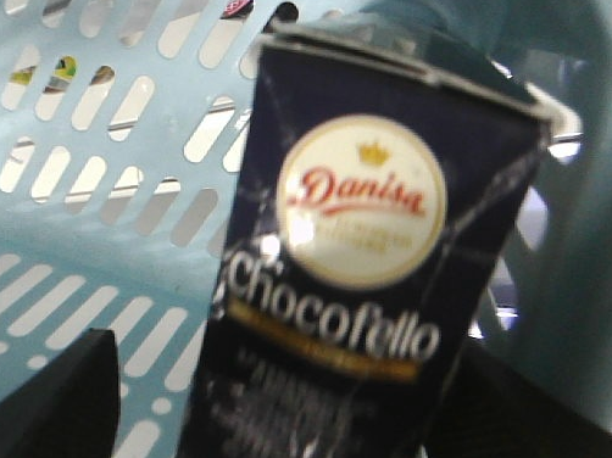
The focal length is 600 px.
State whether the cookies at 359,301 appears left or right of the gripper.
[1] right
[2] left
1
